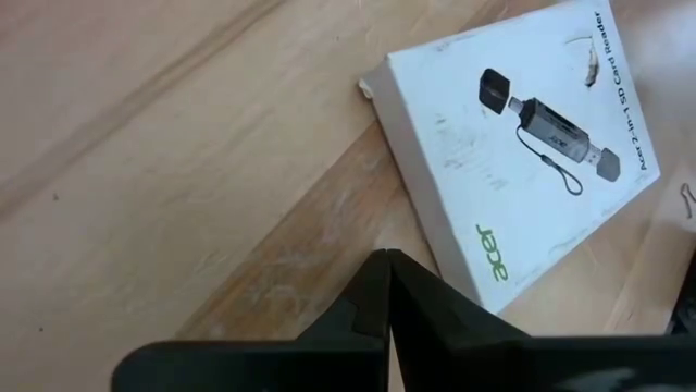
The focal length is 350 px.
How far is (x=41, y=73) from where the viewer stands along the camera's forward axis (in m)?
0.07

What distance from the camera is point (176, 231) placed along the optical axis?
79 millimetres

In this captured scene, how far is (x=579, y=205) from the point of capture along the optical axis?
116 millimetres

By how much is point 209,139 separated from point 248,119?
10mm

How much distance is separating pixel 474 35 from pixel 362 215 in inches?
2.41

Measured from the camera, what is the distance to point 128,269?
7.4cm

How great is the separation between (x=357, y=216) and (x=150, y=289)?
5.0cm

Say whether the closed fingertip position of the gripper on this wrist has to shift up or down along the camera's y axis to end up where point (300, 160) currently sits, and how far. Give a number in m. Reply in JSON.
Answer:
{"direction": "up", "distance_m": 0.029}

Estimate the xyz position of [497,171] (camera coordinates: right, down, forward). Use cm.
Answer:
(4.2, -0.8, 10.1)

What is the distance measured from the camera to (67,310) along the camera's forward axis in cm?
7.1

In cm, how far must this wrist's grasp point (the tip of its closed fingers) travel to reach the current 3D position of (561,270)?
6.6

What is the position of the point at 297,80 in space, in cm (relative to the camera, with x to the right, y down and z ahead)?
(-1.3, -3.0, 8.7)

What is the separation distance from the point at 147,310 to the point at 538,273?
0.347ft

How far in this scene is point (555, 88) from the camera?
0.373 feet

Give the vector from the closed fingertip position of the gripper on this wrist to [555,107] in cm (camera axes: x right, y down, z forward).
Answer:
(5.6, -4.9, 0.3)

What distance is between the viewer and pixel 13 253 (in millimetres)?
68

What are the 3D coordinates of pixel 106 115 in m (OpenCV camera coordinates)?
(-0.052, -0.018, 0.074)

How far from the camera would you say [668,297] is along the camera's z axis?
147 mm

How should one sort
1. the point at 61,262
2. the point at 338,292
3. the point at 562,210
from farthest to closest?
the point at 562,210, the point at 338,292, the point at 61,262

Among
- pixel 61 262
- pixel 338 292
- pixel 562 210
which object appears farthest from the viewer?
pixel 562 210

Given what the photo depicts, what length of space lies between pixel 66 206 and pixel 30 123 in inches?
0.68

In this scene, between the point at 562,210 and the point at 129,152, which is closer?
the point at 129,152

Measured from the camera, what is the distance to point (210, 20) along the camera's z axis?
0.08m

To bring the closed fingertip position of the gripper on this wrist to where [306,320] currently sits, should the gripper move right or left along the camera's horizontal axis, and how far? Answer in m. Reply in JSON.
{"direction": "left", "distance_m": 0.021}

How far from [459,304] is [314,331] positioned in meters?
0.03

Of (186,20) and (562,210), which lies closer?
(186,20)
